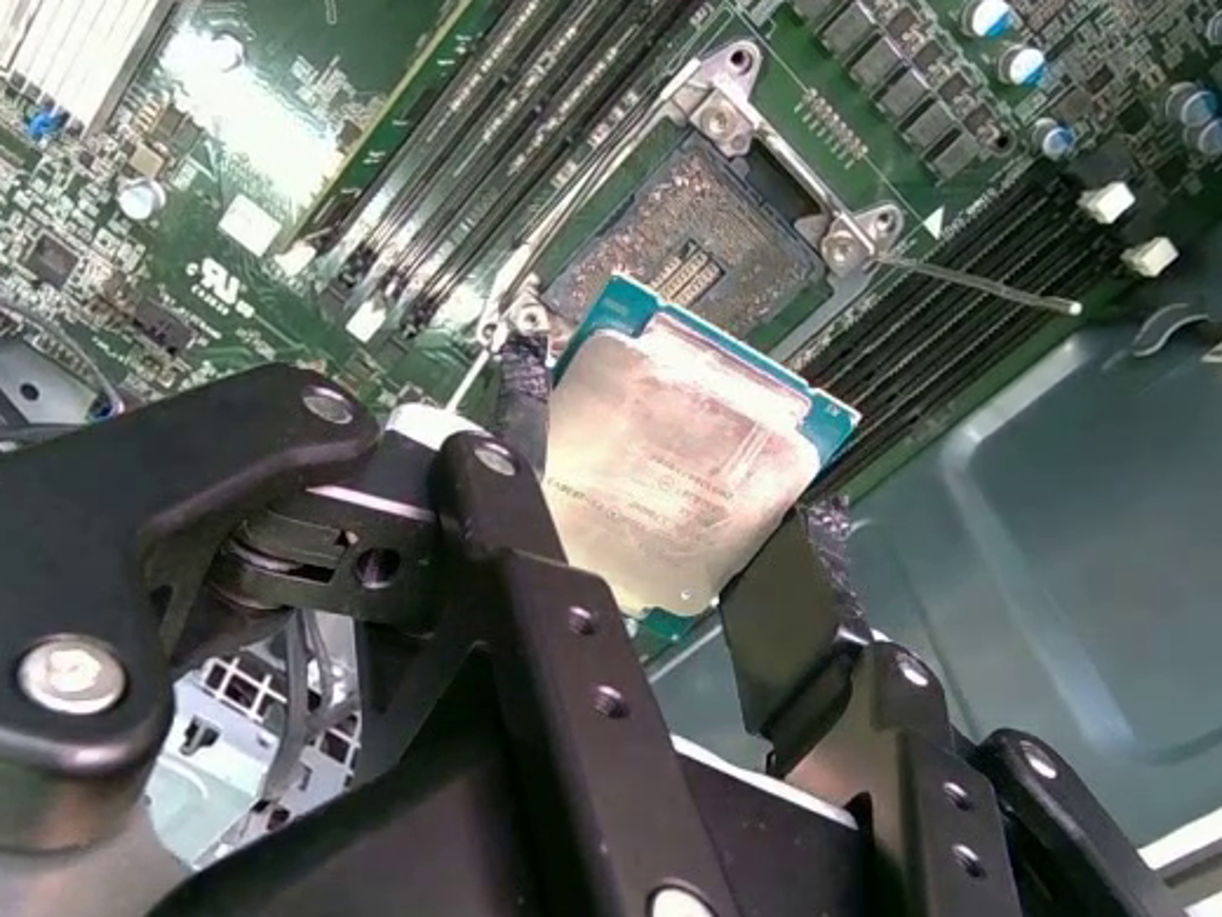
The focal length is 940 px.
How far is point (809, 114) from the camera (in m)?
0.227
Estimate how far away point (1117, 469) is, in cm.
22.5
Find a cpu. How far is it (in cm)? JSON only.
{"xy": [685, 466], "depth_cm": 14.4}
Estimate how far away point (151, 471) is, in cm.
8.3
